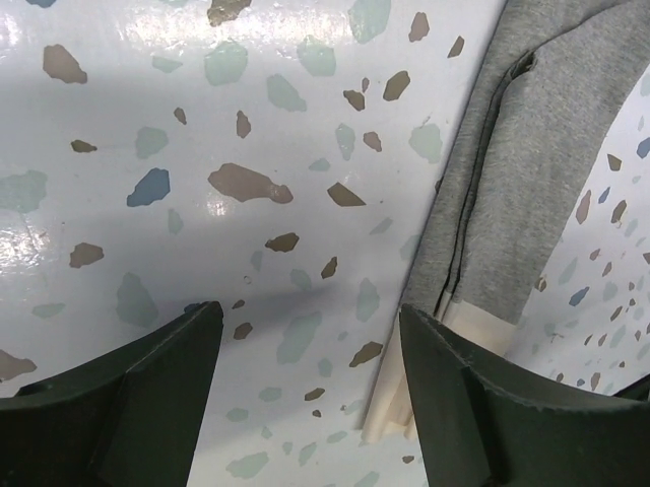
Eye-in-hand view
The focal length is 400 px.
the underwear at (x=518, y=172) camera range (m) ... 0.185
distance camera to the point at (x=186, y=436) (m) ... 0.112
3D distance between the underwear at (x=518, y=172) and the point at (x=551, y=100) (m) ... 0.040
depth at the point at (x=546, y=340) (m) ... 0.265
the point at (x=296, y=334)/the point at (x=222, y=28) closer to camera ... point at (x=222, y=28)
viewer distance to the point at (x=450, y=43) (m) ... 0.159
